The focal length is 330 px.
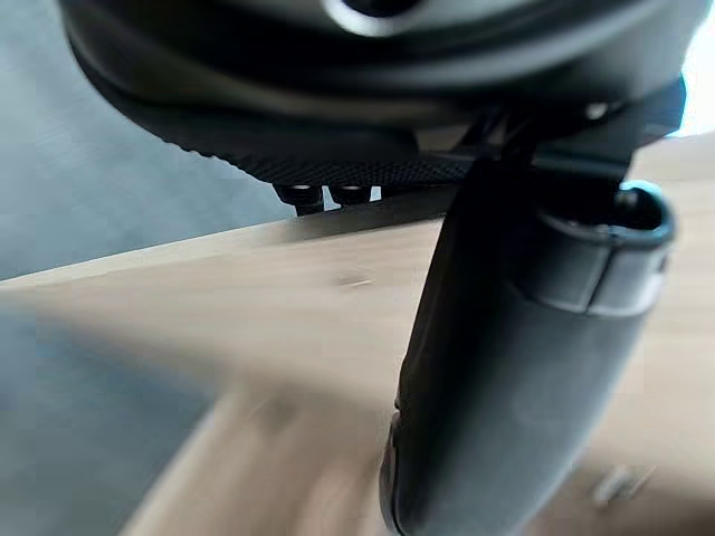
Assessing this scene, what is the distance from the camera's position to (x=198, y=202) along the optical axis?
0.70 metres

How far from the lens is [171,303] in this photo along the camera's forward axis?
0.17 meters

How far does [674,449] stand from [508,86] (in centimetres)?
22.3

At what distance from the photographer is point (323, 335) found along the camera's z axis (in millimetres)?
154

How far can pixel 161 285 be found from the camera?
0.16 metres

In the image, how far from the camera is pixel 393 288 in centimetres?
10.9

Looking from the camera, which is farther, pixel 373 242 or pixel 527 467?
pixel 373 242

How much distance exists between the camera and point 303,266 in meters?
0.11

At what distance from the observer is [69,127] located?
529 mm

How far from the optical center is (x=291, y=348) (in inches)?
6.88

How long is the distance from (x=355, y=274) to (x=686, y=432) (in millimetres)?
171

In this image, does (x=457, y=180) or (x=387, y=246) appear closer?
(x=457, y=180)

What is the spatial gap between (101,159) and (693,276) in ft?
2.47

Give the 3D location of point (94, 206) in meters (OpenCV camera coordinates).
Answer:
(-0.464, -0.129, 0.555)

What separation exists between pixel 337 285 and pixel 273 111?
0.08 m

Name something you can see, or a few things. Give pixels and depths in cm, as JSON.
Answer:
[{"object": "wooden panel", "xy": [225, 303], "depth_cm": 15.8}]

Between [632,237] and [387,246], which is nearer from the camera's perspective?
[632,237]

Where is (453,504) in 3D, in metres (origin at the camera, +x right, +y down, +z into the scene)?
(0.016, 0.044, 0.066)
